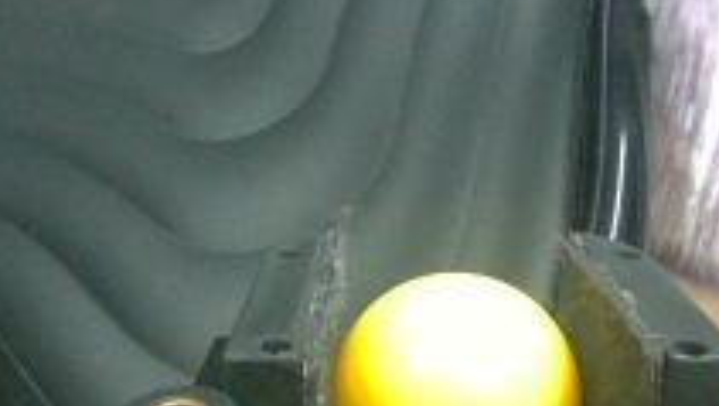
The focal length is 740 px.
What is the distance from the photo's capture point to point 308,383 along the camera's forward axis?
0.244 ft

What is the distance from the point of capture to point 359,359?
0.086m

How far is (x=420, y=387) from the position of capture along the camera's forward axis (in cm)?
8.2

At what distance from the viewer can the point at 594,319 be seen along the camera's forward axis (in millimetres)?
89

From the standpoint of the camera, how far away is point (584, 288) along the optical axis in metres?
0.094

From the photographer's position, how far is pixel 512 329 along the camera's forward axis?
3.53 inches
